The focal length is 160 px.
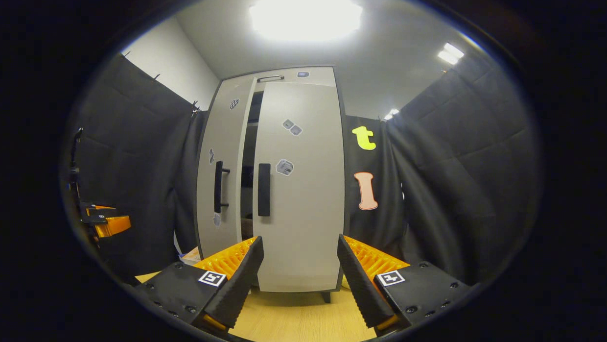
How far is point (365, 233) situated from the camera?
1.061 meters

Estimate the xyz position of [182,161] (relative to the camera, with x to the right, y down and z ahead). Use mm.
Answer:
(-916, -85, 922)

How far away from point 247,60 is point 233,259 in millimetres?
1933

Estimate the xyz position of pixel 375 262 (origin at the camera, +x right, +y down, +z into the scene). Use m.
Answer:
(0.053, 0.075, 0.087)

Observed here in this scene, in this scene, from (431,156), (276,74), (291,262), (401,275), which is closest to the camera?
(401,275)

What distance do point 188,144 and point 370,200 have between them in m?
1.507

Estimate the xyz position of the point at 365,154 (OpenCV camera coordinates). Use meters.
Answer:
(0.538, -0.166, 1.266)

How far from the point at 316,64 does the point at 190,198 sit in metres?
1.217

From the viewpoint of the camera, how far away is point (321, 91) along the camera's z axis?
17.23 inches

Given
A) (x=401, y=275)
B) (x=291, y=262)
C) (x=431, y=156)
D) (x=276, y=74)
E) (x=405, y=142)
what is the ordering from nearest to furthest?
(x=401, y=275) < (x=291, y=262) < (x=276, y=74) < (x=431, y=156) < (x=405, y=142)

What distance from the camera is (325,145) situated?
0.389 metres

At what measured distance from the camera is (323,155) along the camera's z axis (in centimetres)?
38.2

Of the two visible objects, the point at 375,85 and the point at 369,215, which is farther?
the point at 375,85

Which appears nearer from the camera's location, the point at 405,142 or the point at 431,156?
the point at 431,156

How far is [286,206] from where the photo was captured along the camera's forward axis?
341mm

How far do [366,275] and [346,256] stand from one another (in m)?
0.039

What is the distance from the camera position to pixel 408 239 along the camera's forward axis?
2.842ft

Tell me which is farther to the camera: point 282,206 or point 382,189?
point 382,189

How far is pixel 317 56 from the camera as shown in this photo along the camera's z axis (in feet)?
4.093

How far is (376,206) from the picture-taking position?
1.108 meters

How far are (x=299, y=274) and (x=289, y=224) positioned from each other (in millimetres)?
160

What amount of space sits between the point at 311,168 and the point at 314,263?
0.880ft

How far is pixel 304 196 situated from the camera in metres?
0.353
